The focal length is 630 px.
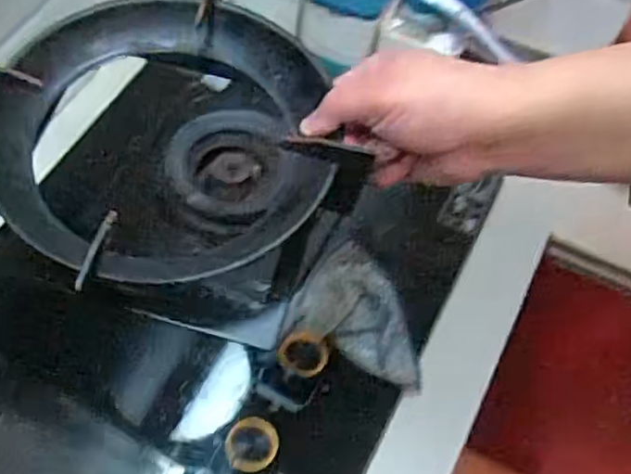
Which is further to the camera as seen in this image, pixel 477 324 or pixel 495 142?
pixel 477 324

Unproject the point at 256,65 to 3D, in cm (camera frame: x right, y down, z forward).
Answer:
(-4.8, -12.5, 49.7)

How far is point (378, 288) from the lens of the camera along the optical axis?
646 millimetres

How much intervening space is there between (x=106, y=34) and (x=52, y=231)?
17.3 centimetres

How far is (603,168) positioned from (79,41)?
1.189 feet

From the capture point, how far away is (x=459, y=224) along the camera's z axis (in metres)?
0.723

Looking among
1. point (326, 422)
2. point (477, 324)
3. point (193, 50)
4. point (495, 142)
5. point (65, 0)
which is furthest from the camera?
point (65, 0)

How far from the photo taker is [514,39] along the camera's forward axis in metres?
0.817

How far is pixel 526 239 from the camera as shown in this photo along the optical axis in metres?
0.738

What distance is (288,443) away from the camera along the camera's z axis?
21.84 inches

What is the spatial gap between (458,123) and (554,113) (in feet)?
0.167

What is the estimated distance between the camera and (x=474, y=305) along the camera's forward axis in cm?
70.6

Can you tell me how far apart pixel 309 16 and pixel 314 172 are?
439mm

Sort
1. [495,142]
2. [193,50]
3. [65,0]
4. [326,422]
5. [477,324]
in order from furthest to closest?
[65,0] > [477,324] > [326,422] > [193,50] > [495,142]

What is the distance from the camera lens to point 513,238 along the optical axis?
0.735 meters

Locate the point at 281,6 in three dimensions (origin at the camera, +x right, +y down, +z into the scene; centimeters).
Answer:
(-4.7, -26.4, 79.5)

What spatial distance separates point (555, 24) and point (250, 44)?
44.4 centimetres

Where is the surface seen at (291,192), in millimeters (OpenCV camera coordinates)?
(-18, -27, 431)

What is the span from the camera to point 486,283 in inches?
28.17

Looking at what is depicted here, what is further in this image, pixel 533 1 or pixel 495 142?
pixel 533 1

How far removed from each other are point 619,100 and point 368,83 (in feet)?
0.453

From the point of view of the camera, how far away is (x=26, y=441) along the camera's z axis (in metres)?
0.492

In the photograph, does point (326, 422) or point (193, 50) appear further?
point (326, 422)
